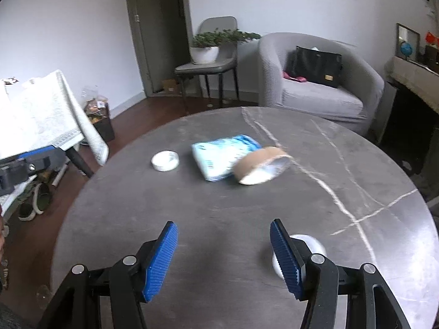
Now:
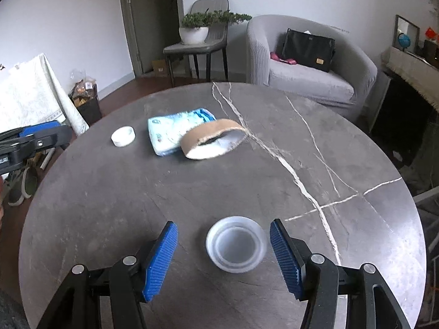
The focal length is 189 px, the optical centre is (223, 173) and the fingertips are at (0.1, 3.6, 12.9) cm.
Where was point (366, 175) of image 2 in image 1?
[389, 190]
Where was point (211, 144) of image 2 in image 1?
[260, 170]
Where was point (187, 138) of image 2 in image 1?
[241, 165]
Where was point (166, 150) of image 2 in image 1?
[217, 176]
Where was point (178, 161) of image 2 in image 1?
[229, 186]
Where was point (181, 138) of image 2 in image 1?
[233, 165]
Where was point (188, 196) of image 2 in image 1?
[246, 219]
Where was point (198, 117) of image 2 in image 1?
[243, 144]
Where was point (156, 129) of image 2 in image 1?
[205, 155]
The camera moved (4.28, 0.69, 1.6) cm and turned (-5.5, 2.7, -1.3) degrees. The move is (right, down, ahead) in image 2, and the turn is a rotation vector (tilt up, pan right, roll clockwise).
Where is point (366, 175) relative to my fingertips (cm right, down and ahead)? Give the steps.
Match in image 1: (389, 190)
Lens distortion: too large to triangulate
Estimated depth ≈ 16.4 cm
Right of the camera ≈ 15.9 cm
Down from the camera ≈ 0.2 cm
From the fingertips = (right, down, depth) - fingertips = (15.9, 0.2, 16.4) - (0.1, 3.6, 12.9) = (15.8, -3.4, 3.5) cm
Between the fingers? no
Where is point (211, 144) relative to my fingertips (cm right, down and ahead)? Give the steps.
Match in image 1: (260, 170)
Lens distortion: small
Without the rotation = (260, 170) rotated by (5.5, -2.7, 1.3) degrees = (251, 153)
Disparity in x = 251 - 211 = 40 px
Pixels from centre = 251 - 223 = 28 px
Depth = (focal length × move right - pixels from centre × move ahead) / disparity = (189 × 4.28 - 28 × 1.6) / 40 = (808.92 - 44.8) / 40 = 764.12 / 40 = 19.1 cm
Right of the camera = (x - centre x) × depth / focal length = (211 - 223) × 19.1 / 189 = -1.2 cm
Down from the camera = (y - centre y) × depth / focal length = (144 - 173) × 19.1 / 189 = -2.9 cm
From the fingertips = (right, down, depth) - fingertips = (-1.2, -2.9, 19.1) - (0.1, 3.6, 12.9) = (-1.3, -6.5, 6.2) cm
Between the fingers? no
